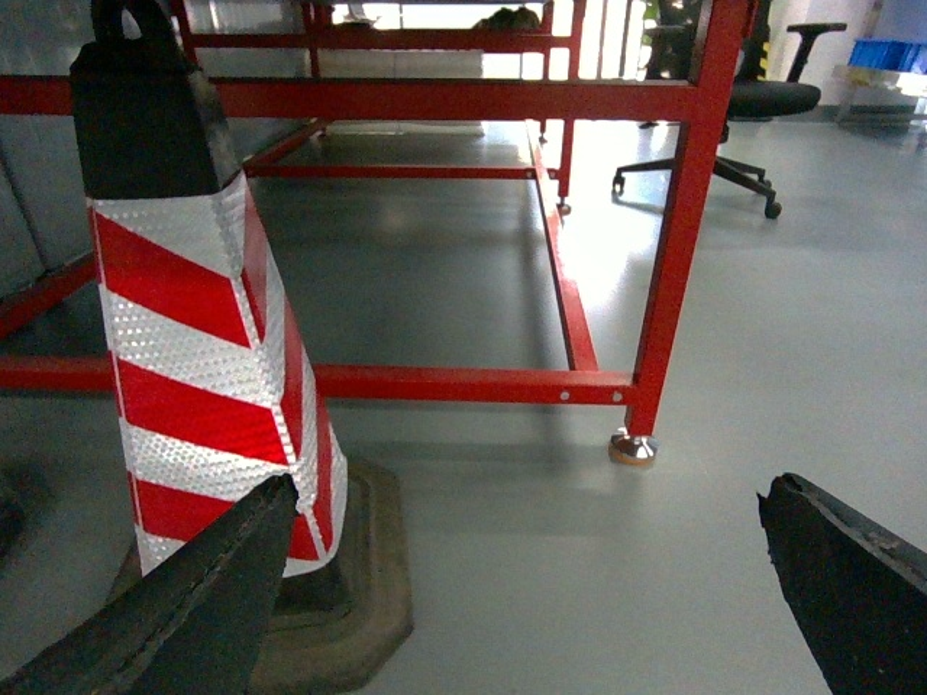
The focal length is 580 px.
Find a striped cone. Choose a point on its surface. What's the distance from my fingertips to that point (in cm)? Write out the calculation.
Where the fingertips would meet: pixel (524, 491), depth ≈ 10.1 cm
Striped cone: pixel (223, 411), depth ≈ 55.7 cm
Forward = object depth - fingertip depth = 55.7 - 10.1 = 45.6 cm
Right of the fingertips ≈ -24.8 cm
Down from the fingertips ≈ 2.7 cm
Distance = √(forward² + right² + down²) = √(45.6² + (-24.8)² + 2.7²) = 52.0 cm
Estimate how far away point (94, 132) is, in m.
0.451
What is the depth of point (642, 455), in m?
0.966
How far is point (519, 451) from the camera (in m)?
0.998
